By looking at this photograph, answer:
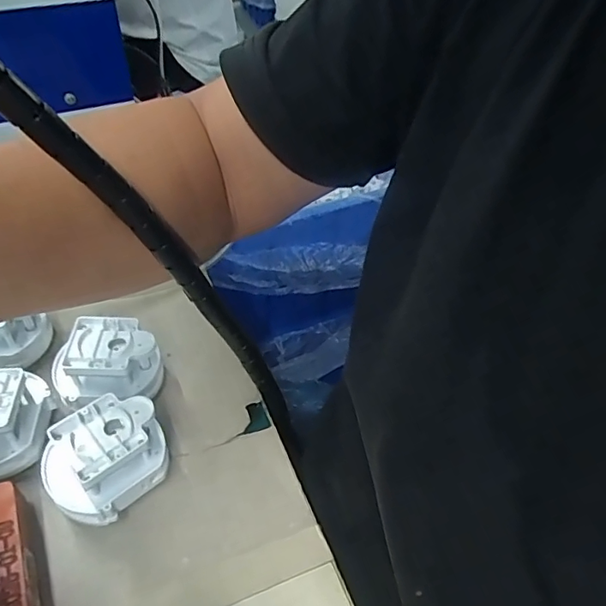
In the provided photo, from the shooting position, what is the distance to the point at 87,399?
13.08 inches

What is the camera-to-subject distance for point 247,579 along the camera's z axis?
0.938 feet

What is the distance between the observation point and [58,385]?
333 millimetres

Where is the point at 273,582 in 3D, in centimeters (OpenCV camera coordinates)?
(-1.8, 16.0, 28.6)

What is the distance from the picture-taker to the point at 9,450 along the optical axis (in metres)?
0.304

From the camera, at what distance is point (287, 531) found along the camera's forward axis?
0.306 meters

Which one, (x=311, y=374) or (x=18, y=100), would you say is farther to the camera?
(x=311, y=374)

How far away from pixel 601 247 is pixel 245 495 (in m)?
0.245

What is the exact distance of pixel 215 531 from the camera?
0.304m

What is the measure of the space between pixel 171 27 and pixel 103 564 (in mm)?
954

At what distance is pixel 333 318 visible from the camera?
1.047 meters

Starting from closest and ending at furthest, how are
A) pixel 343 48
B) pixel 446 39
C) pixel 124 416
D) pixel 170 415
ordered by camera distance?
pixel 446 39, pixel 343 48, pixel 124 416, pixel 170 415

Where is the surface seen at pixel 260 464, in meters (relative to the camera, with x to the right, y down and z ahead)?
(-0.029, 0.107, 0.334)

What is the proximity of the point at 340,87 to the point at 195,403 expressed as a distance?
231 millimetres

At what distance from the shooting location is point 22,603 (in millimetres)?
248

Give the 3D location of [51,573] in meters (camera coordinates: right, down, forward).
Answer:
(-0.143, 0.153, 0.281)

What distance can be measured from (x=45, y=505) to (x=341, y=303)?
2.600 ft

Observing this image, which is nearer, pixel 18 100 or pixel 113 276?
pixel 18 100

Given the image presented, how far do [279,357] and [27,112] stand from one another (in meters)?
0.814

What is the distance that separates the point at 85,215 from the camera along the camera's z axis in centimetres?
21.8

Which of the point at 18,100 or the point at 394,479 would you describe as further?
the point at 394,479

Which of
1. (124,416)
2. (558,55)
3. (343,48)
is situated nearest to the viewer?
(558,55)

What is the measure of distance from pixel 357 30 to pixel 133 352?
0.229 m
